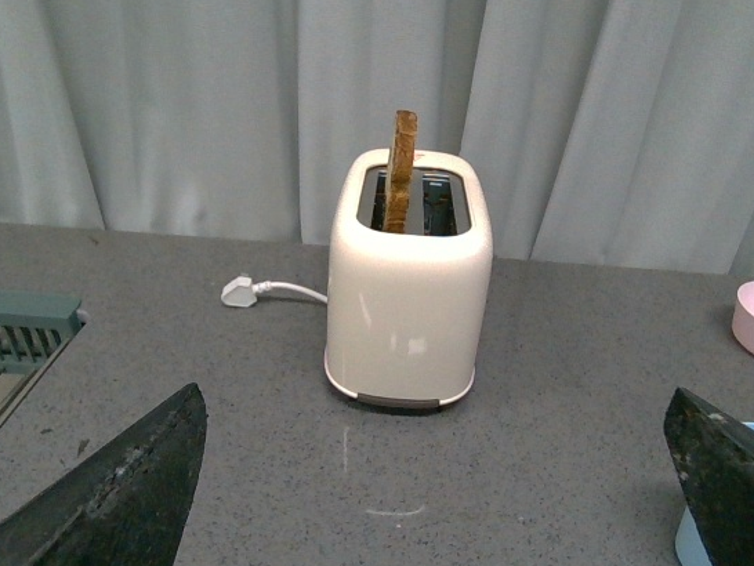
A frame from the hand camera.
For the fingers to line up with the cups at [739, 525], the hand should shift 0.04 m right.
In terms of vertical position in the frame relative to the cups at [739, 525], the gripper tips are further up.
